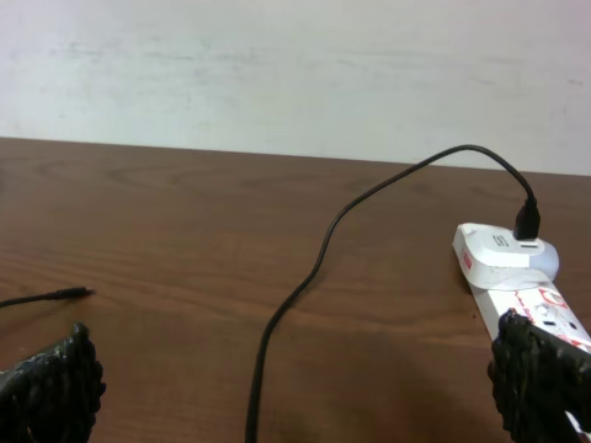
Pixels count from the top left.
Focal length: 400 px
- how far left-right is the small plug at pixel x=527, y=220 relative to the hand
(1) 19.8 centimetres to the right (2) 19.8 centimetres to the left
- (1) 19.8 centimetres to the right
- For this image, determine the depth of the small plug at pixel x=527, y=220.
(1) 54.3 centimetres (2) 32.8 centimetres
- (2) 32.8 centimetres
